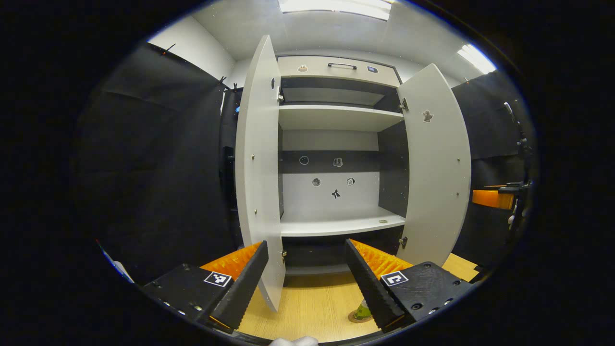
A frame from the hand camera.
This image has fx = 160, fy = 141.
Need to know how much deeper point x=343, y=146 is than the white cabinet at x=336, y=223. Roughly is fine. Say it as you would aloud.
Seventeen centimetres

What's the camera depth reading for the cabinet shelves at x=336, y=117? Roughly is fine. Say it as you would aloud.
Fifty-two centimetres

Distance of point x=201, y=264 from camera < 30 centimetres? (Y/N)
N

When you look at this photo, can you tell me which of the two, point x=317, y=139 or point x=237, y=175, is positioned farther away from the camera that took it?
Point x=317, y=139

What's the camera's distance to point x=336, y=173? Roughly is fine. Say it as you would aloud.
Seventy-one centimetres

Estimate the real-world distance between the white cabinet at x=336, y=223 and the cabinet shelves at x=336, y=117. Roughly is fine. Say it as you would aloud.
Forty-three centimetres

